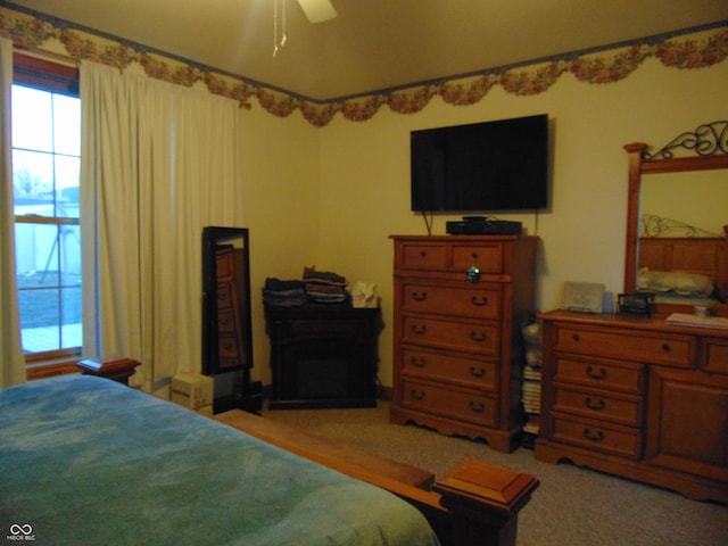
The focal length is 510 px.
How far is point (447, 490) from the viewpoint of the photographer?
3.56 feet

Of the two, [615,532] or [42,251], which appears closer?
[615,532]

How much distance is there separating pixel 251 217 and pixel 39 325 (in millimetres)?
1630

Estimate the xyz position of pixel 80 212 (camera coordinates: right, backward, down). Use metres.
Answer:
(-1.62, -2.92, -0.35)

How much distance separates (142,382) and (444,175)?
2475 millimetres

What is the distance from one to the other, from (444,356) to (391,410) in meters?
0.58

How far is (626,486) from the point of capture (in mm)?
2705

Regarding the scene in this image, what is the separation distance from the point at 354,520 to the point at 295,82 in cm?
365

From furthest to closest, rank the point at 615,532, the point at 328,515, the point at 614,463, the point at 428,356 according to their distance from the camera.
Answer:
the point at 428,356
the point at 614,463
the point at 615,532
the point at 328,515

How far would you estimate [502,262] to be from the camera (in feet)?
10.2

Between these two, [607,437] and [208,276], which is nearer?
[607,437]

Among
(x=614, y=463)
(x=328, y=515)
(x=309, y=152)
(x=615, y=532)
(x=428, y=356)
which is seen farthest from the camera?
(x=309, y=152)

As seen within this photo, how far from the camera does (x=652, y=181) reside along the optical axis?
3047 mm

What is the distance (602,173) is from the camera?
10.6 feet

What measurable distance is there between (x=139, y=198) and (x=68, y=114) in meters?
0.60

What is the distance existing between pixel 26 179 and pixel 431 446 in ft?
9.28

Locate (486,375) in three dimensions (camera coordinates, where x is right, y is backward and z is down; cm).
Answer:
(76, -321, 64)

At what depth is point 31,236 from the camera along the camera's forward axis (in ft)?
9.41

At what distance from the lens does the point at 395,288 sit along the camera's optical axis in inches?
141

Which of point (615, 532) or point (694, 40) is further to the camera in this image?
point (694, 40)

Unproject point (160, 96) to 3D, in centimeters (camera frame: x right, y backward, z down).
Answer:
(-129, -327, -113)

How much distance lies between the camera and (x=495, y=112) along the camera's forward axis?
142 inches

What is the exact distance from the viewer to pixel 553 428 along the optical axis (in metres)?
2.98
